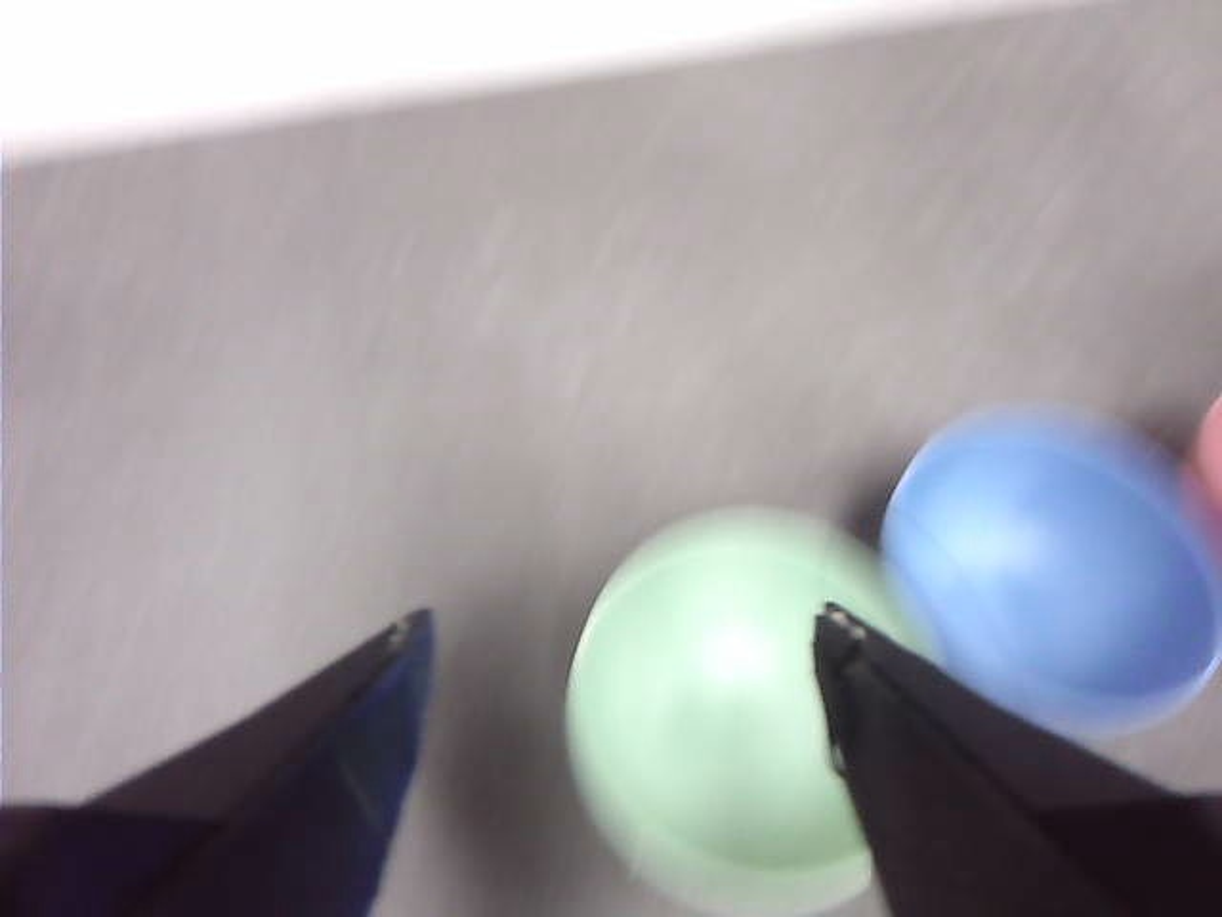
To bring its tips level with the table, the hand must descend 29.3 cm.
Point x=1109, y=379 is 0.0 cm above the table.
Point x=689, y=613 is 3.3 cm above the table.
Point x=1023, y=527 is 1.6 cm above the table.
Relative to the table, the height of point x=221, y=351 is 0.0 cm.
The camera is 41.6 cm above the table.
